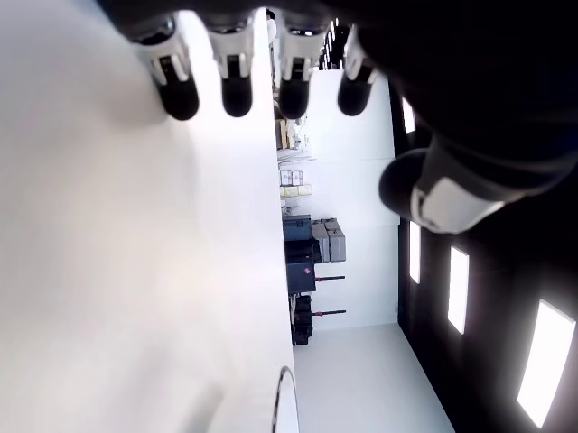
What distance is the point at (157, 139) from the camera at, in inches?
around 5.0 inches

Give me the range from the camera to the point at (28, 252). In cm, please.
around 6.2 centimetres

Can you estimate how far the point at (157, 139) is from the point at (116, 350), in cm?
around 7.4 centimetres

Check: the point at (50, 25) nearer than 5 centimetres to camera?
no

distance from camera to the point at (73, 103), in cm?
around 7.7 centimetres

